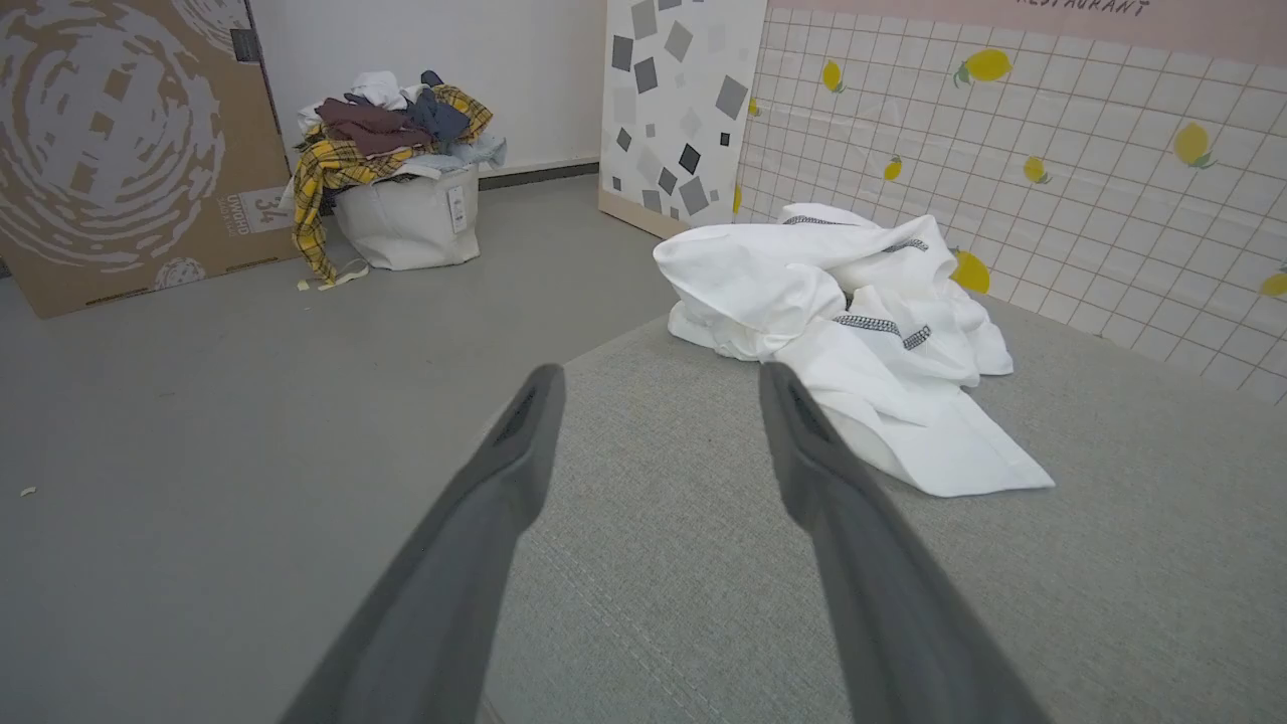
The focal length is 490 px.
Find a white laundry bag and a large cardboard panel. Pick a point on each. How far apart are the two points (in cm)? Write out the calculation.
White laundry bag: at (408, 216), depth: about 119.1 cm
Large cardboard panel: at (120, 150), depth: about 95.9 cm
Gap across the image: about 51.7 cm
Depth gap = 119.1 - 95.9 = 23.2 cm
Distance = sqrt(gap across the image^2 + depth gap^2) = sqrt(51.7^2 + 23.2^2) = 56.7 cm
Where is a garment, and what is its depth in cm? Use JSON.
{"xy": [856, 332], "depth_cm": 32.7}
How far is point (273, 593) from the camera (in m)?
0.587
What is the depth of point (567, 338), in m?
1.097
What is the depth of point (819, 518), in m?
0.078
